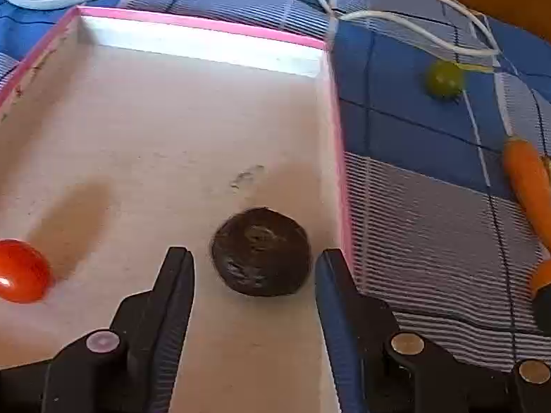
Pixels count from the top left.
Q1. Suppose the dark round fruit seen at column 261, row 254 is moved to where the small red tomato seen at column 15, row 270 now sits. Which way does it go in the image, right or left?
A1. left

Q2. Which half of a mirrored copy of this photo contains the small red tomato seen at column 15, row 270, right or left?
A2. right

